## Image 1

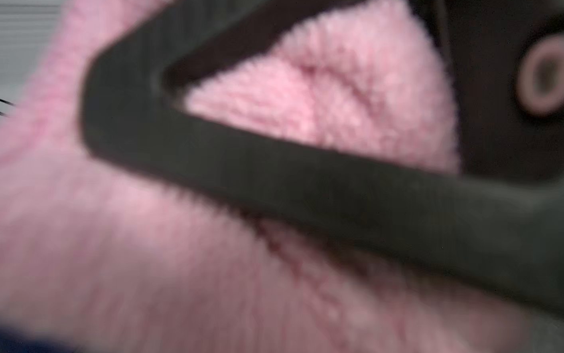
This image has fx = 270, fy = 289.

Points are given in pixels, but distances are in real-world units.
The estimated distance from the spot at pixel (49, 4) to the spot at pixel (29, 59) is 9.2 cm.
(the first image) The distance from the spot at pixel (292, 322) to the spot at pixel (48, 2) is 64.2 cm.
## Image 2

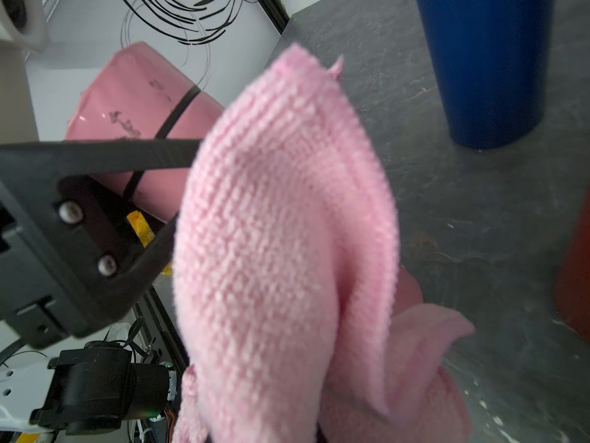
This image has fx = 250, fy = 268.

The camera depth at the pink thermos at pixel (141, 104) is 9.0 cm.
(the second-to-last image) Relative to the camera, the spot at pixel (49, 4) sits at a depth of 47.7 cm.
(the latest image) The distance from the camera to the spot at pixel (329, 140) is 4.8 cm.
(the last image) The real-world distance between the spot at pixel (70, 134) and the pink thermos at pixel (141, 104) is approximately 2.8 cm.
